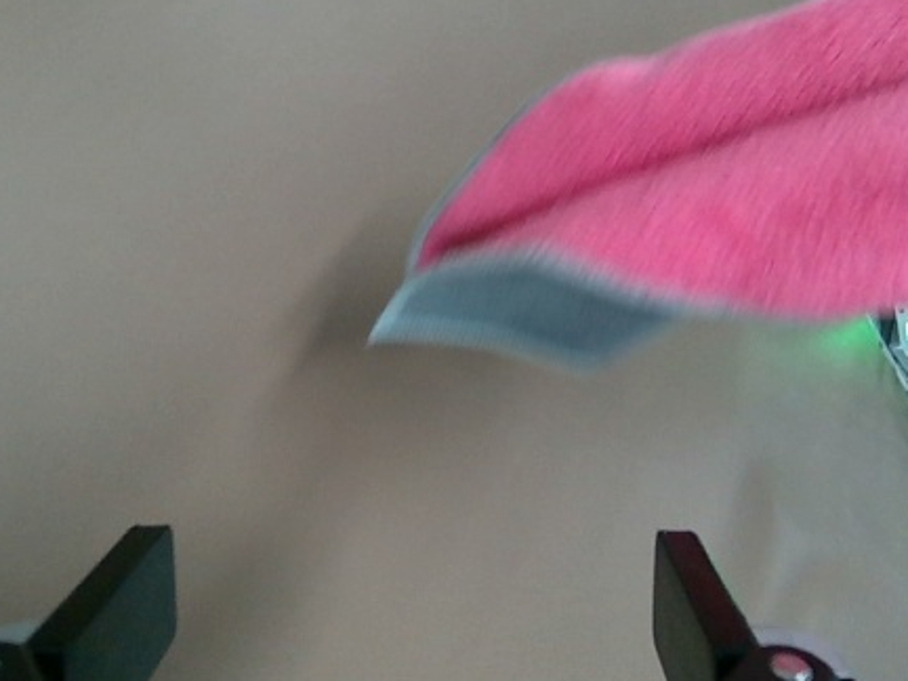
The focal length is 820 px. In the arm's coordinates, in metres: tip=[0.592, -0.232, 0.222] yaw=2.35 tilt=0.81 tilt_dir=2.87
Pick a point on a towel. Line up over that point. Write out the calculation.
Towel: pixel (867, 148)
Spot straight below the gripper: (68, 514)
Gap right in the picture ≈ 0.117 m
Gap up in the picture ≈ 0.101 m
Picture right, in the arm's axes = (cos(yaw), sin(yaw)) = (cos(2.35), sin(2.35)) = (-0.703, 0.711)
Picture up, in the arm's axes = (-sin(yaw), cos(yaw)) = (-0.711, -0.703)
Move = gap right × picture right + gap up × picture up = 0.117 × (-0.703, 0.711) + 0.101 × (-0.711, -0.703) = (-0.154, 0.012) m
Target = tip + move = (0.592, -0.232) + (-0.154, 0.012) = (0.438, -0.220) m
Distance to move = √((-0.154)² + 0.012²) = 0.154 m
Lined up before moving (within 0.02 m)? 0.154 ≥ 0.02, so no
